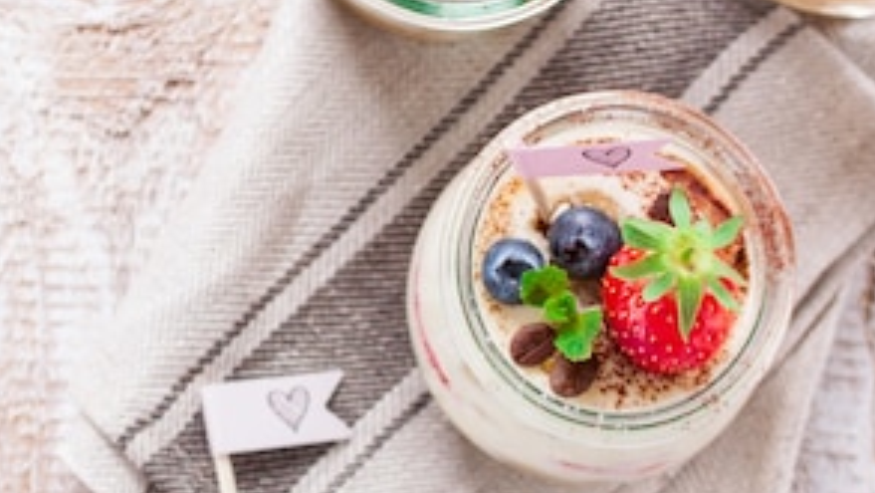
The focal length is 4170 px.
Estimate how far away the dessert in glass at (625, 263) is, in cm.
89.5
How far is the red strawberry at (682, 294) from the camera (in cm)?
88.3
